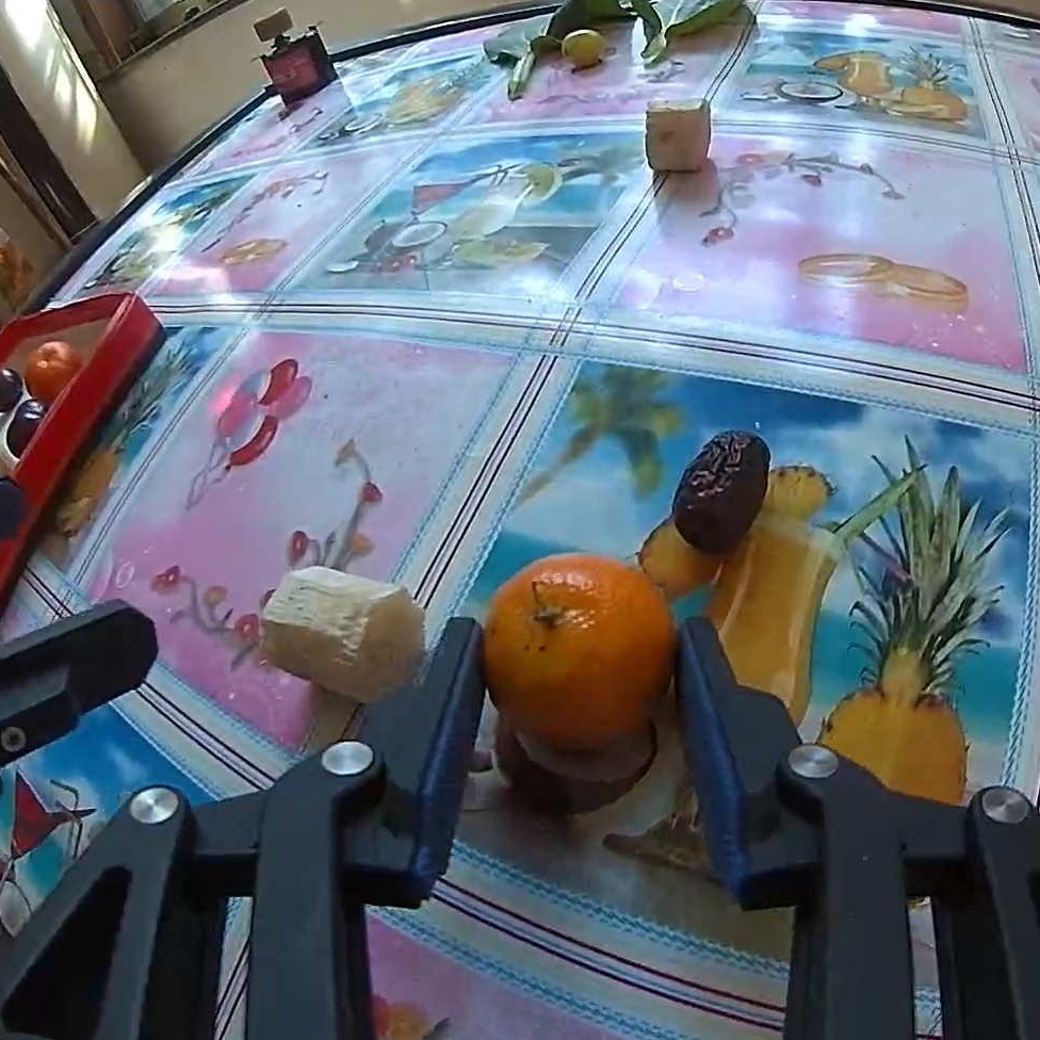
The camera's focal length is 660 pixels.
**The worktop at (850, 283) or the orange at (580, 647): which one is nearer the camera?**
The orange

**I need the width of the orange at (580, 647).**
3.3 centimeters

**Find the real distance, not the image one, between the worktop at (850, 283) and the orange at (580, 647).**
13.9 centimeters

